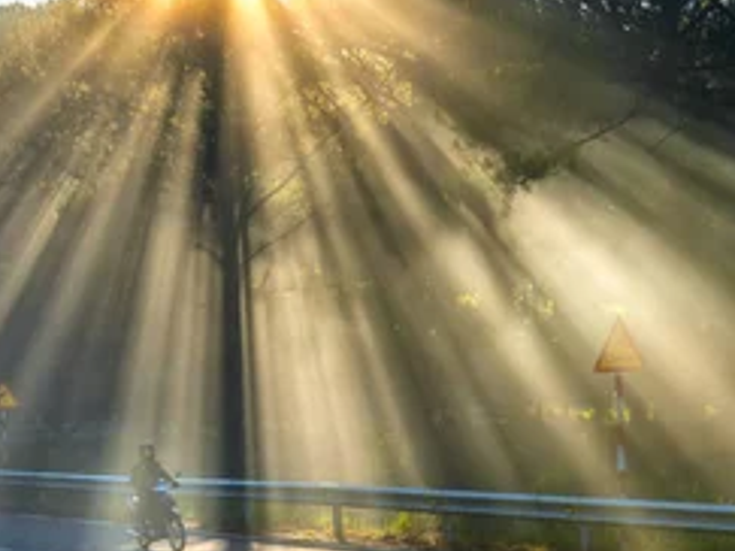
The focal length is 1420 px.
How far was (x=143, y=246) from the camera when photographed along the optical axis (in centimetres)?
5091

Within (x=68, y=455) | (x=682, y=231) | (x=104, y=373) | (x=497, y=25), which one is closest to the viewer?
(x=497, y=25)

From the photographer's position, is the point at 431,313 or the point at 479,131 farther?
the point at 431,313

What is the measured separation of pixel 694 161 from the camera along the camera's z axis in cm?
2496

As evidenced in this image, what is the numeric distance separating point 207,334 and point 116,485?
2970 centimetres

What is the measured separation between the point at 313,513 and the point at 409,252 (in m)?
6.21

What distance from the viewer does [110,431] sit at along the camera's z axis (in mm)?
57235

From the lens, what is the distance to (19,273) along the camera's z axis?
2501 inches

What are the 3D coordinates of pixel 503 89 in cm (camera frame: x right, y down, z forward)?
(204, -280, 2147)

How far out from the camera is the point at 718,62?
2284 centimetres

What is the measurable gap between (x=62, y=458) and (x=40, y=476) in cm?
1225

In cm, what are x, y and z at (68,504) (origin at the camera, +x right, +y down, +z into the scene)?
(-648, 494, 3066)

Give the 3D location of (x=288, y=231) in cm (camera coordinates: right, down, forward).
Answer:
(-210, -117, 3783)

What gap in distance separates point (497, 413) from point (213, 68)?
34.0ft

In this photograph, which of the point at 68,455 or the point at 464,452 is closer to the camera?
the point at 464,452

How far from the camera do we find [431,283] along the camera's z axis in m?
31.8

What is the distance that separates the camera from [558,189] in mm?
29620

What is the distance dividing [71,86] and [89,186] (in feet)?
18.2

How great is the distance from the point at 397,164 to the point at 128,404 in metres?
32.6

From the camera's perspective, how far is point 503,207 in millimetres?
27167

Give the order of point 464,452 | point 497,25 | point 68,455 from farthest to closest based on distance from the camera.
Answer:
point 68,455 > point 464,452 > point 497,25

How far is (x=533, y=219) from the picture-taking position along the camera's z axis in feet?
101

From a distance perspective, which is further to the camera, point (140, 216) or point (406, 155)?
point (140, 216)
